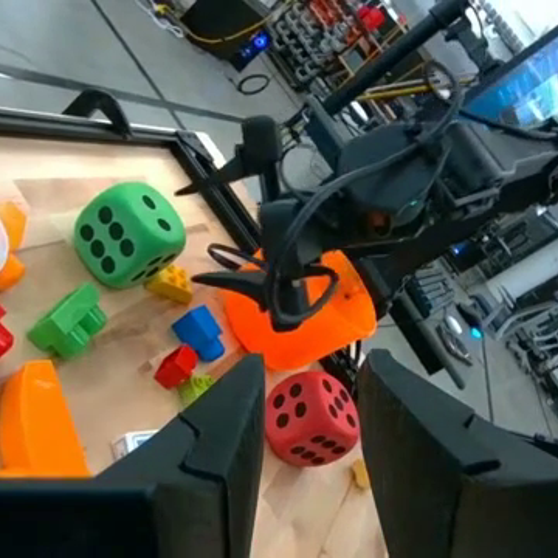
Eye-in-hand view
Any idea how wide the green die @ (127, 227) is? Answer: 104 mm
What's the camera's distance to the green die @ (127, 227)? Answer: 468 mm
